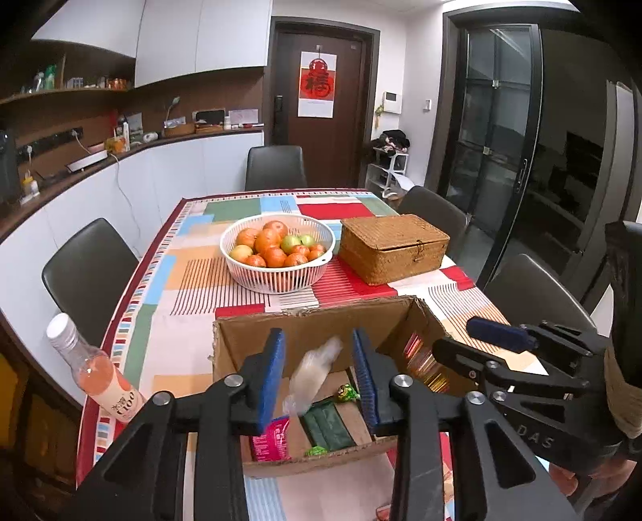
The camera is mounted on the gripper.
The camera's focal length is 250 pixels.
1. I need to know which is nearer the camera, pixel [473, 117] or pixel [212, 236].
pixel [212, 236]
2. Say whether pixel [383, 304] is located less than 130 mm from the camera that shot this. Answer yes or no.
no
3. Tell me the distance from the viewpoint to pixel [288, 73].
1646 mm
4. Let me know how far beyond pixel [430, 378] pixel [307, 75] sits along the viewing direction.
1439 mm
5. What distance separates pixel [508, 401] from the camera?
71 mm
